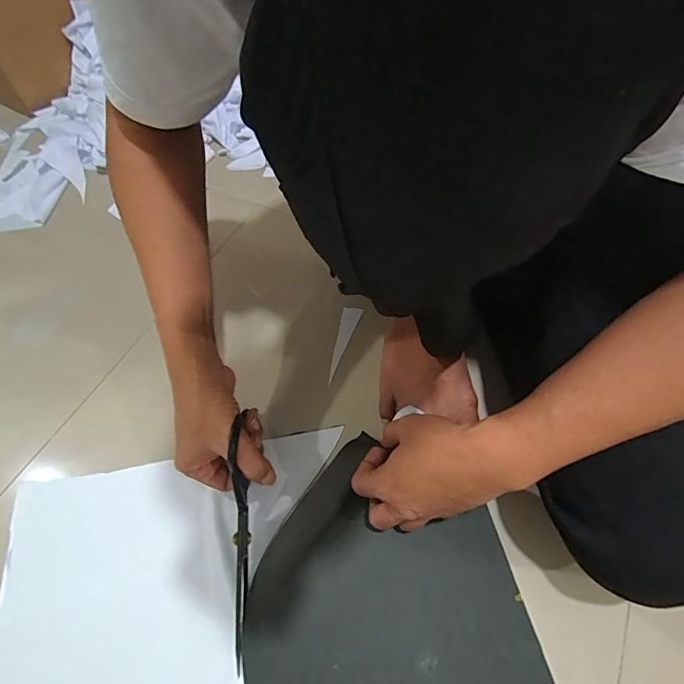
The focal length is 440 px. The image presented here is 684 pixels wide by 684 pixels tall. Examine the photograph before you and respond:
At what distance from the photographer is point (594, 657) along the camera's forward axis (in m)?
0.377

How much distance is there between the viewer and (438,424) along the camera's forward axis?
1.139 feet

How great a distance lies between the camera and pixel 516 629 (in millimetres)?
390

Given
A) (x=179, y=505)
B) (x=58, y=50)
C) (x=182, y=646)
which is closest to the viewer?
(x=182, y=646)

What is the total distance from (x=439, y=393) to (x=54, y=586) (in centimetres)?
41.9

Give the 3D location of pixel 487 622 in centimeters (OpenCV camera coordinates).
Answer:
(13.0, 25.2, 39.7)

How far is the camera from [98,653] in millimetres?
390

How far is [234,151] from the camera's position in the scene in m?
0.788

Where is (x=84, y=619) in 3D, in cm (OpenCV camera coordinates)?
(-23.5, 25.4, 40.4)

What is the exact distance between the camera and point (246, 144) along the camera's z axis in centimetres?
79.3

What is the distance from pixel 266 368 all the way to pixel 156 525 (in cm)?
20.1

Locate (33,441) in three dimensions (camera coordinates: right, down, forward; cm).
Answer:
(-35.1, 11.3, 50.2)

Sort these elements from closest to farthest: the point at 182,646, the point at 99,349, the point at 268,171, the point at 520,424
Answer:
1. the point at 520,424
2. the point at 182,646
3. the point at 99,349
4. the point at 268,171

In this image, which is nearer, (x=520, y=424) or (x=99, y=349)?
(x=520, y=424)

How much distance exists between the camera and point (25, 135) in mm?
843

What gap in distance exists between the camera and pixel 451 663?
385 millimetres

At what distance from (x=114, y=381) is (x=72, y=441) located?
82mm

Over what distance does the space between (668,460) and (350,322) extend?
359 mm

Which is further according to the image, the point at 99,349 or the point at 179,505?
the point at 99,349

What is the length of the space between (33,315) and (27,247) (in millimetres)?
144

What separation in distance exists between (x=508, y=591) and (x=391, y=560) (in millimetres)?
109

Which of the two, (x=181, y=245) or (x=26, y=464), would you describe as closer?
(x=181, y=245)

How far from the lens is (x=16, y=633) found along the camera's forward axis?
395mm
